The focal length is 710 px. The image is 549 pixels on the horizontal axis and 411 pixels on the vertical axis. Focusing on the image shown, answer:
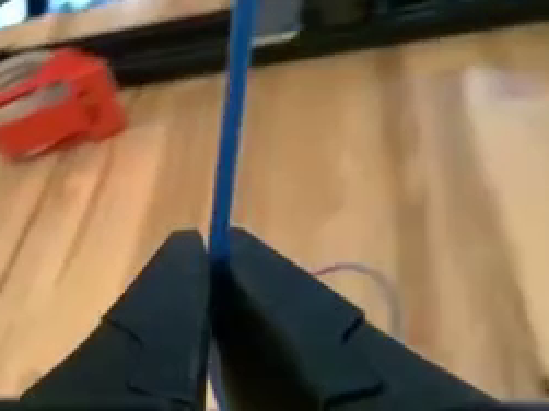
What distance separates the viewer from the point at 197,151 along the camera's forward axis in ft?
1.637

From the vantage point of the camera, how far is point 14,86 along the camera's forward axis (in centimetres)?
52.4

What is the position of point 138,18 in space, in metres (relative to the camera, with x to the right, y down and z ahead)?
(-0.131, -0.180, 0.664)

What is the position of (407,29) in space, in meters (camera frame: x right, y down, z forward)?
(0.094, -0.129, 0.539)

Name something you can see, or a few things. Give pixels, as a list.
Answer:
- thin blue cord [239,12]

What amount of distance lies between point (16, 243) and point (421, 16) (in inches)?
13.06

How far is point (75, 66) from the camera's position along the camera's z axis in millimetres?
514

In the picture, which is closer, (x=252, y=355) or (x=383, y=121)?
(x=252, y=355)

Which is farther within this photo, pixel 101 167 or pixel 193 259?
pixel 101 167

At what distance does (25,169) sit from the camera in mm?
533

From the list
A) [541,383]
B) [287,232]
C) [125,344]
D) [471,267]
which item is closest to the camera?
[125,344]

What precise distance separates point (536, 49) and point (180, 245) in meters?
0.460

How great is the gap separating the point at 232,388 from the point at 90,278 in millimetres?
351

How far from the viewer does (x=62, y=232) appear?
0.465 metres

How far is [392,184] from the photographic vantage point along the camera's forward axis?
43.7 cm

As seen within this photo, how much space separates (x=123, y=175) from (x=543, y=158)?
26.3 centimetres

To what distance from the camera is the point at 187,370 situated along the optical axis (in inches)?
2.58

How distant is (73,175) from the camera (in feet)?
1.676
